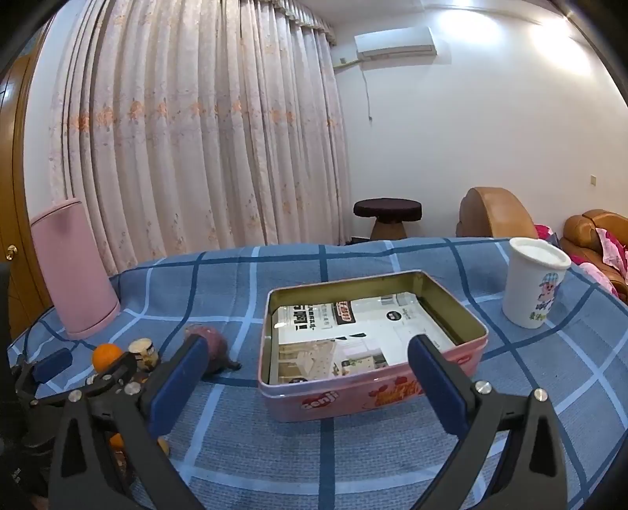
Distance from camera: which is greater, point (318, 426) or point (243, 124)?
point (243, 124)
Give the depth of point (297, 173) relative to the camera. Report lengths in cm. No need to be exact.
176 cm
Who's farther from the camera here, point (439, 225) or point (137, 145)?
point (439, 225)
